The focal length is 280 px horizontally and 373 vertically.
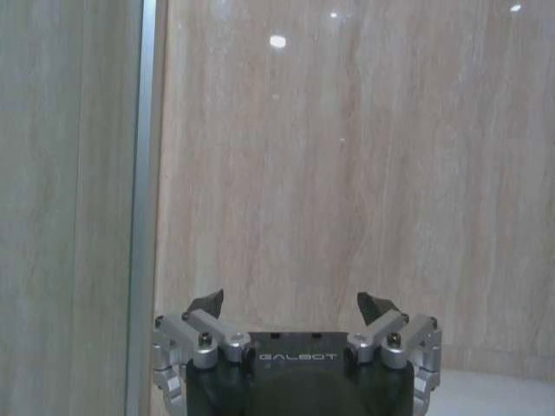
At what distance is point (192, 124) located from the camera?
51.5 centimetres

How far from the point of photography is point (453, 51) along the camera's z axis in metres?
0.532

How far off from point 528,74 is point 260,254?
573 mm

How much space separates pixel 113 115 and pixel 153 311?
0.891 feet

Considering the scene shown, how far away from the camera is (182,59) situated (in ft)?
1.688

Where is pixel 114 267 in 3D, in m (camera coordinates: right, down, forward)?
(-0.291, 0.073, 0.494)

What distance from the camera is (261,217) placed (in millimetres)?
521

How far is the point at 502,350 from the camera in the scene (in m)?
0.529

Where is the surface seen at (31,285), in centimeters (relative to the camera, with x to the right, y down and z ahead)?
(-44.3, 9.9, 49.9)

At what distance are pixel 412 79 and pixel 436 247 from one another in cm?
24.5

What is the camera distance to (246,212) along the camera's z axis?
51.9 centimetres

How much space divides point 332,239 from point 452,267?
9.25 inches

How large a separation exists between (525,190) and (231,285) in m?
0.576

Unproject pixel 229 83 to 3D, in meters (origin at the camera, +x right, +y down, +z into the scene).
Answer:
(-0.094, -0.177, 0.518)

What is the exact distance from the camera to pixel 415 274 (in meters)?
0.534

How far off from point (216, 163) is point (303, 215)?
0.175 meters

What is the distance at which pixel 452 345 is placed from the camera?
1.745ft

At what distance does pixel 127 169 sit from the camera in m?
0.483
